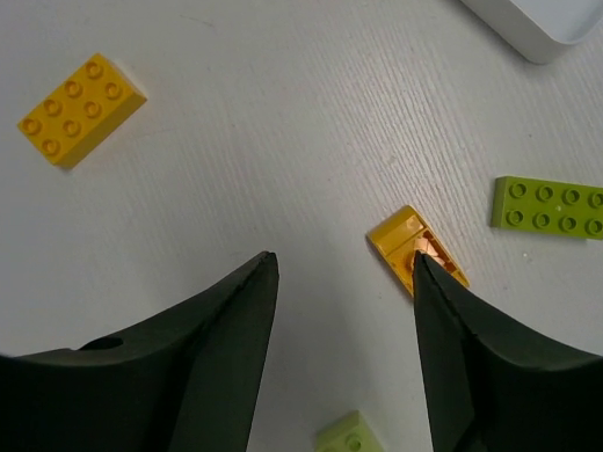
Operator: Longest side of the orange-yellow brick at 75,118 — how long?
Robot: 6.4 centimetres end to end.
